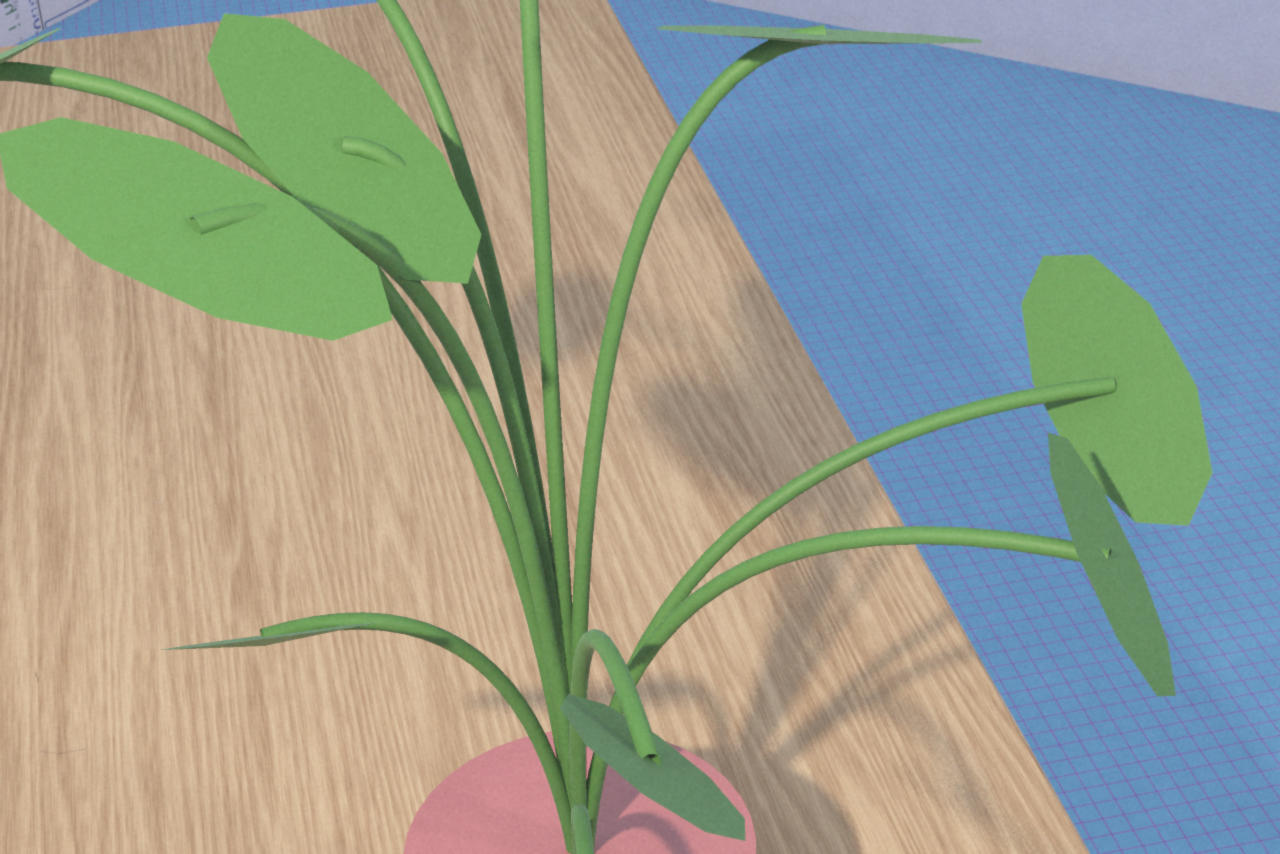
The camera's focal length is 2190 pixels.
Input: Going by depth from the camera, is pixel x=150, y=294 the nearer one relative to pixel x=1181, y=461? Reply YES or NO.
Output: NO.
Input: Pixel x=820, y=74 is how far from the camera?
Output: About 292.9 centimetres.
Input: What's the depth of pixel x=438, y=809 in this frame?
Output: About 57.7 centimetres.
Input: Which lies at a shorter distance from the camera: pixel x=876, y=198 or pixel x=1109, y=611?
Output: Pixel x=1109, y=611.
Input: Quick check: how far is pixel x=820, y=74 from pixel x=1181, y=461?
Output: About 248.7 centimetres.
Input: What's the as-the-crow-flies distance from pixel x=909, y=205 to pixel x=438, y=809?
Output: About 210.1 centimetres.
